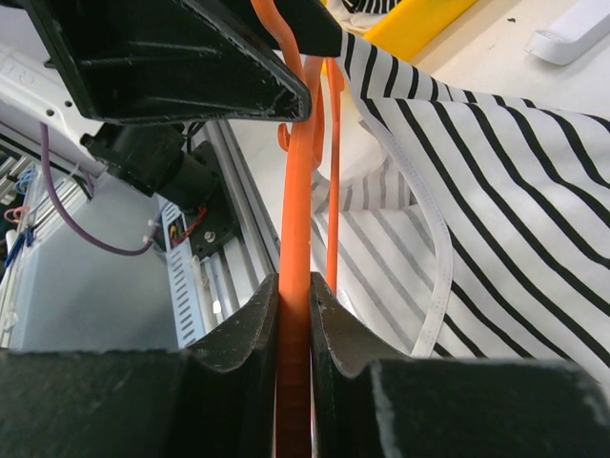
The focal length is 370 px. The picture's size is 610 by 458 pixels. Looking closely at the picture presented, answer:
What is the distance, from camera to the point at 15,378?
3.2cm

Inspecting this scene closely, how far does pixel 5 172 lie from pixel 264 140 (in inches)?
41.60

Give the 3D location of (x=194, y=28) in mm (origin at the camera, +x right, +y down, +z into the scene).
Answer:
(-37, -68, 123)

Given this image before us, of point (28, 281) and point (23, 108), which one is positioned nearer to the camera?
point (23, 108)

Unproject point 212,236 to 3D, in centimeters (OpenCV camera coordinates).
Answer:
(-10.9, 0.5, 43.9)

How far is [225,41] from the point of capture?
0.405ft

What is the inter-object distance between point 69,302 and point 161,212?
22.2 centimetres

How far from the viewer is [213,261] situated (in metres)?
0.437

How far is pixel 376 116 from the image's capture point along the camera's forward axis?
0.246 m

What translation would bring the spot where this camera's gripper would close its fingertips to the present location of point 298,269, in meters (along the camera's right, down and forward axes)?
(0.002, -0.008, -0.029)

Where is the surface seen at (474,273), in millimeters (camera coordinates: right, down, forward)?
(107, 26, 235)

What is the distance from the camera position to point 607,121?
0.723ft

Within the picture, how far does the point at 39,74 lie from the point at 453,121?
0.386m

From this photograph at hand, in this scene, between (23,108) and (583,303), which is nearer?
(583,303)

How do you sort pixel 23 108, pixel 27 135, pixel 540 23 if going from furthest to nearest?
pixel 27 135, pixel 23 108, pixel 540 23

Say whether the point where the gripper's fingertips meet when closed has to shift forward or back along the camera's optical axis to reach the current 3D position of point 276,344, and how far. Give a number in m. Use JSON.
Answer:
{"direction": "back", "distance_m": 0.045}

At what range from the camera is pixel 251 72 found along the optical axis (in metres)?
0.130

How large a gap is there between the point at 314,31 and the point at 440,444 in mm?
181

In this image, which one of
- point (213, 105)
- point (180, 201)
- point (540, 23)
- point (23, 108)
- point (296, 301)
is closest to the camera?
point (296, 301)

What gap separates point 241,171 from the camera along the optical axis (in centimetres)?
49.0

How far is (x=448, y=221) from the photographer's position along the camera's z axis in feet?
0.815

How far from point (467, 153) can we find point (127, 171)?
324mm

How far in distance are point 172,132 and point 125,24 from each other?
28.9 centimetres

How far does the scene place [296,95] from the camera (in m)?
0.133

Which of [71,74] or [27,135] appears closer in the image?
[71,74]

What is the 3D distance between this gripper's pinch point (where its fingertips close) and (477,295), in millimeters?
137

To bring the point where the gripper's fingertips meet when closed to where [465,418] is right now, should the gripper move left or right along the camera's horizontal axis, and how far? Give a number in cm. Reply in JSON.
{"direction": "right", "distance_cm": 1.7}
